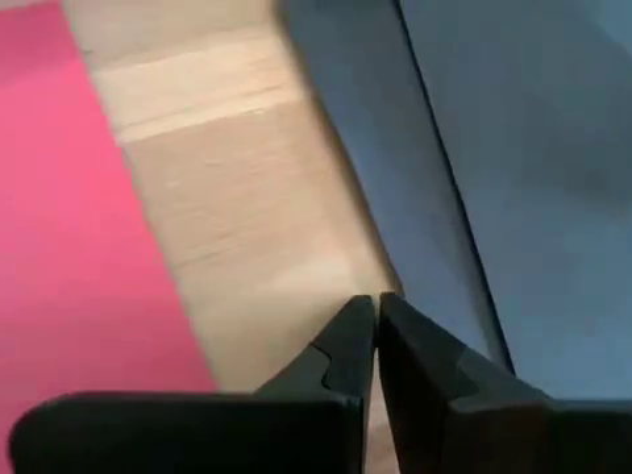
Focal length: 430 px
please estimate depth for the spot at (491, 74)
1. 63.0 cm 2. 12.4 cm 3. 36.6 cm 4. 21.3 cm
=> 2.
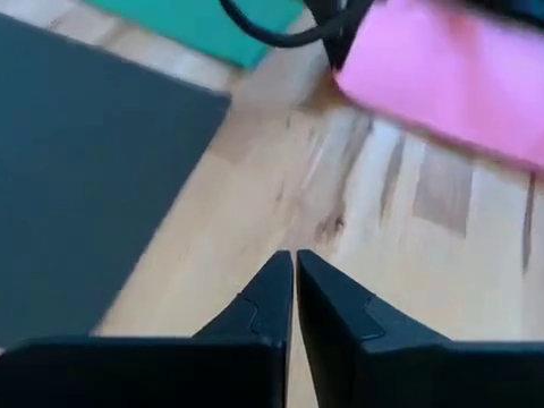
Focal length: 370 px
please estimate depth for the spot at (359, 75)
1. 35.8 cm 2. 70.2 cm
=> 1.
